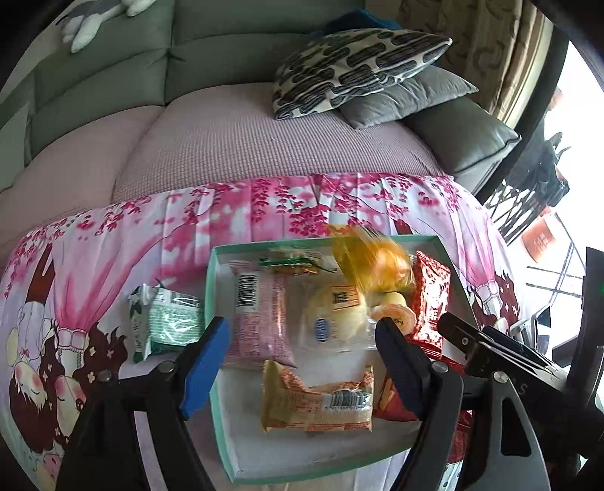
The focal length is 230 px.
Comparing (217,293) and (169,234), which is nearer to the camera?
(217,293)

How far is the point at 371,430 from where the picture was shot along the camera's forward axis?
0.529ft

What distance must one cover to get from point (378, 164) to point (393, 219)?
145 millimetres

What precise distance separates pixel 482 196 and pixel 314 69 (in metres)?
0.99

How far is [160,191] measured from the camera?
32.8 cm

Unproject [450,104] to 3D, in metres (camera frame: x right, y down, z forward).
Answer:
(0.403, -0.420, 0.420)

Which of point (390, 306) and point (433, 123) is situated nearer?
point (390, 306)

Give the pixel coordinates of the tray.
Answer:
(223, 427)

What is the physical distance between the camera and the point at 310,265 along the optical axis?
205mm

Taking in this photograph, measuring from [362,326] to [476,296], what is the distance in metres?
0.22

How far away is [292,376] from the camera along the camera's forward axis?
16.7 cm

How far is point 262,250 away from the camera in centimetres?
24.5

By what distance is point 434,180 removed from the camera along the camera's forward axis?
0.41 m

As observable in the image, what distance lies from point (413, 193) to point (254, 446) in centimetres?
42.7

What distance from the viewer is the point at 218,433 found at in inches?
5.55

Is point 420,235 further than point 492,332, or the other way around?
point 420,235

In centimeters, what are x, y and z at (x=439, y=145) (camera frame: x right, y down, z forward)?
(34.9, -28.7, 45.6)

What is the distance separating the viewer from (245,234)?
0.28 meters
